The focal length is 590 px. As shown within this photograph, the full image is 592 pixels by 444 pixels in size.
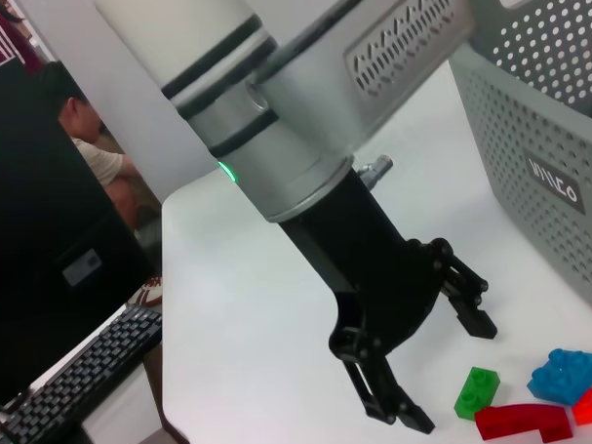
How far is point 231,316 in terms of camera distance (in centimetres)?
52.0

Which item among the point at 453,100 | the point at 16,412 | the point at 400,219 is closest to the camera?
the point at 400,219

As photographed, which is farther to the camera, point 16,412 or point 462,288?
point 16,412

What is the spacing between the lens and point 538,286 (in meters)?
0.395

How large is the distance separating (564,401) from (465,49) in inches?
8.13

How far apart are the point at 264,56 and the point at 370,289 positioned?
0.121 meters

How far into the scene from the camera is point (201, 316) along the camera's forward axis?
54.0 centimetres

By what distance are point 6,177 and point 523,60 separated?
559 millimetres

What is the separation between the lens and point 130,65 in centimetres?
74.1

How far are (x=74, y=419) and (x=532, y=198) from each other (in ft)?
2.248

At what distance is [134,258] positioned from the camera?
33.04 inches

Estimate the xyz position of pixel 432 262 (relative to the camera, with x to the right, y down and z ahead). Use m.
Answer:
(0.072, 0.022, 0.310)

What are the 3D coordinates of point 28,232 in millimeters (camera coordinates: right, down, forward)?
(-320, 13, 719)

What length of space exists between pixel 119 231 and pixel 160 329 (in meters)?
0.162

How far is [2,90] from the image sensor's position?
0.658 metres

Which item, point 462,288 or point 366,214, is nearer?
point 366,214

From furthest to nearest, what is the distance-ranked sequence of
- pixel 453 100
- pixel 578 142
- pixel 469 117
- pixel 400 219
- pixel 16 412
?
pixel 16 412
pixel 453 100
pixel 400 219
pixel 469 117
pixel 578 142

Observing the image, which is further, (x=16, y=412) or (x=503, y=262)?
(x=16, y=412)

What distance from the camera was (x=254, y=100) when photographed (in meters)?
0.247

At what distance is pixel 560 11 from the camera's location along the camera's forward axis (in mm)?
449

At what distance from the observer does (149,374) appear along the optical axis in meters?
0.836

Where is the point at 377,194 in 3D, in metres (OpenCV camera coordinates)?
(0.078, -0.026, 0.564)

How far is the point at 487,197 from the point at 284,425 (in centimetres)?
24.5
